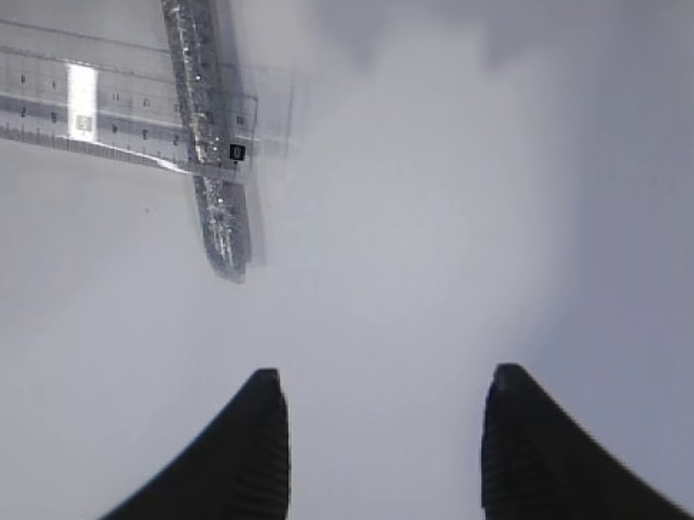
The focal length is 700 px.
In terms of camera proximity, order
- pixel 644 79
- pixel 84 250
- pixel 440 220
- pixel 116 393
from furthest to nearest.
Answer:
pixel 116 393
pixel 84 250
pixel 440 220
pixel 644 79

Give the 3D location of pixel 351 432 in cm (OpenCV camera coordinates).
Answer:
(0.2, 6.8, 28.0)

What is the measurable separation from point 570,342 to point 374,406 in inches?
3.09

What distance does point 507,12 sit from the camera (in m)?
0.215

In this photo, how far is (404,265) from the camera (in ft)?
0.823

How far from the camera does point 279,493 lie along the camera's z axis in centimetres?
11.0

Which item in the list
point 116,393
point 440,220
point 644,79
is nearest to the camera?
point 644,79

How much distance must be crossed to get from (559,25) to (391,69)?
0.054m

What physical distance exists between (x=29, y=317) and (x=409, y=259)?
148 mm

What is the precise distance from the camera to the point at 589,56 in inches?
8.51

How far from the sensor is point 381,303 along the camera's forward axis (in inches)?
10.14

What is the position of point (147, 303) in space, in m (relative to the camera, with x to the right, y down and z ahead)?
(-0.075, 0.016, 0.270)

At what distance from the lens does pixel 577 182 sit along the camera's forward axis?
23.1 centimetres

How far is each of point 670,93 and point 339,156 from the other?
0.109 metres

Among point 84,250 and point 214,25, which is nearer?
point 214,25

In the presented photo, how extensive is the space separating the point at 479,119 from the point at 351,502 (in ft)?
0.541

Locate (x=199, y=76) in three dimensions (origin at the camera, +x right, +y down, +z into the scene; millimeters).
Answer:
(-46, -58, 224)

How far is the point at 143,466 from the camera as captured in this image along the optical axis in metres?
0.299

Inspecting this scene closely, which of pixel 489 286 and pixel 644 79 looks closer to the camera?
pixel 644 79

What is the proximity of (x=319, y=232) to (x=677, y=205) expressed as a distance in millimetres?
123

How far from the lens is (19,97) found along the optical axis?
0.778 feet

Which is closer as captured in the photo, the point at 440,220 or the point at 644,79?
the point at 644,79

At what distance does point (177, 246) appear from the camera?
0.260 metres
